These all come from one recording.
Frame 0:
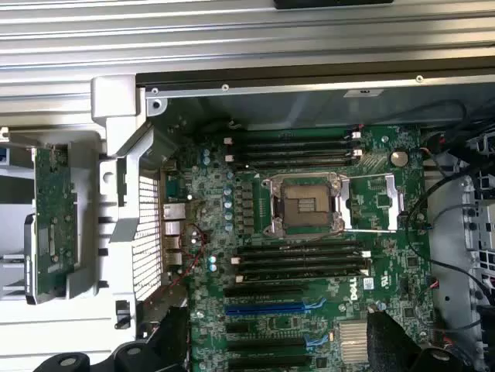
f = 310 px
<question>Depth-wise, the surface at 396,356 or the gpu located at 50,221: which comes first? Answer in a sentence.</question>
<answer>The surface at 396,356 is the nearer one.</answer>
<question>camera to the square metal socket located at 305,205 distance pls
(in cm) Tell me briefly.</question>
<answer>35.6 cm or so.</answer>
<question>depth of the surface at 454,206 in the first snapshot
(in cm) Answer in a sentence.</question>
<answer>I'd estimate 34.9 cm.</answer>
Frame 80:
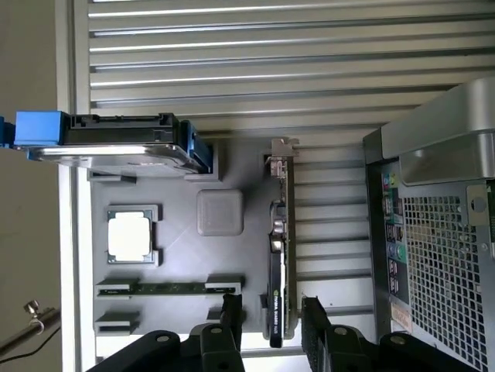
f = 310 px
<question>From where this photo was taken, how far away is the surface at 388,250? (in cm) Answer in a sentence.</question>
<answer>I'd say 31.1 cm.</answer>
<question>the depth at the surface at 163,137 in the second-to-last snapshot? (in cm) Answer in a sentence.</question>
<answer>The depth is 25.9 cm.</answer>
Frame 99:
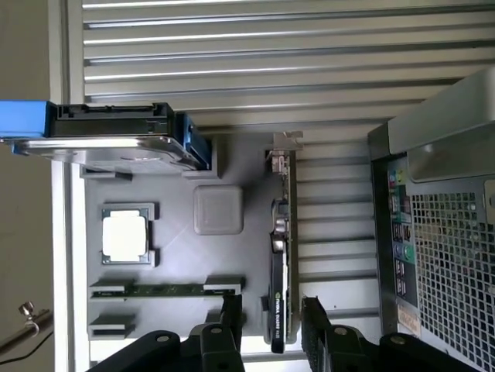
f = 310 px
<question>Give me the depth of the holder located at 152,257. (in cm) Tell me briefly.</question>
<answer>30.1 cm.</answer>
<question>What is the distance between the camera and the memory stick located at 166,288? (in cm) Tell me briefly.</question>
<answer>Somewhere near 30.2 cm.</answer>
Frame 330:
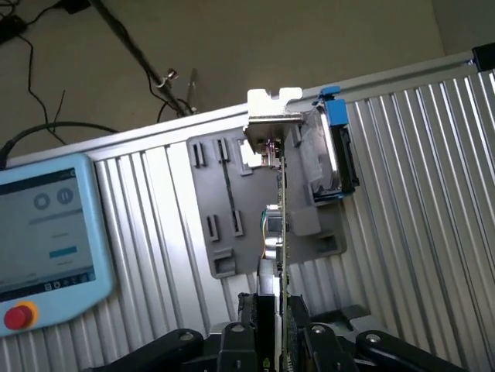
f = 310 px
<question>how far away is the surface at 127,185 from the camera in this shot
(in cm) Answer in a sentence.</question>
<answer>The camera is 46.9 cm from the surface at 127,185.</answer>
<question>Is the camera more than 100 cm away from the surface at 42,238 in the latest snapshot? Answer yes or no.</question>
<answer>No</answer>
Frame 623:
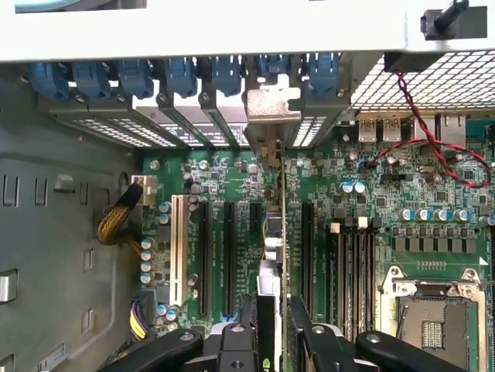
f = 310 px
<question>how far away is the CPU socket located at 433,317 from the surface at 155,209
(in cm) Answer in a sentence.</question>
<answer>It's about 23.4 cm.</answer>
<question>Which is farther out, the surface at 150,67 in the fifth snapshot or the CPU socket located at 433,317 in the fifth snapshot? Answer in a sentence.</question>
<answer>The CPU socket located at 433,317 in the fifth snapshot is deeper.</answer>
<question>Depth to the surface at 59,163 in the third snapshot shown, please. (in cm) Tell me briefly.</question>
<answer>32.0 cm, roughly.</answer>
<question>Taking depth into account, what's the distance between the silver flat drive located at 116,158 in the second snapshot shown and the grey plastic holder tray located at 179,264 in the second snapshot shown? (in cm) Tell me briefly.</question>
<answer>Roughly 16.1 cm.</answer>
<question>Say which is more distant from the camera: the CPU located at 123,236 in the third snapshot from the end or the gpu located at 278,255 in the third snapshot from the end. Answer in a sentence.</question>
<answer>That's the CPU.</answer>
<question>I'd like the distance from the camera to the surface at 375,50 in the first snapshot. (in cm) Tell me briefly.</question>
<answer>38.9 cm.</answer>
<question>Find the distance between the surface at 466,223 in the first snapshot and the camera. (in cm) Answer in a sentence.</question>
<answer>The depth is 35.1 cm.</answer>
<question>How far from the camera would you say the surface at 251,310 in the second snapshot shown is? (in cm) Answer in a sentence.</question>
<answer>It's 32.1 cm away.</answer>
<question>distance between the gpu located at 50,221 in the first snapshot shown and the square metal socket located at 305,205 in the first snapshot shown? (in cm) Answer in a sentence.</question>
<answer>It comes to 27.7 cm.</answer>
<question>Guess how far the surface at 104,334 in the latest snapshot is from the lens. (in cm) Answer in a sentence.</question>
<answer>That's 21.0 cm.</answer>
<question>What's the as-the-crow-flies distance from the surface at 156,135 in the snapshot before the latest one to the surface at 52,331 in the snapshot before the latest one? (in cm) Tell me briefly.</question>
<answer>Estimated: 33.6 cm.</answer>
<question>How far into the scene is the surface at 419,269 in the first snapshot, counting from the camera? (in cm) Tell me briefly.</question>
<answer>Depth: 35.0 cm.</answer>
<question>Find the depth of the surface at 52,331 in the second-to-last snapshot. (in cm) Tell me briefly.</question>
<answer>Estimated at 45.4 cm.</answer>
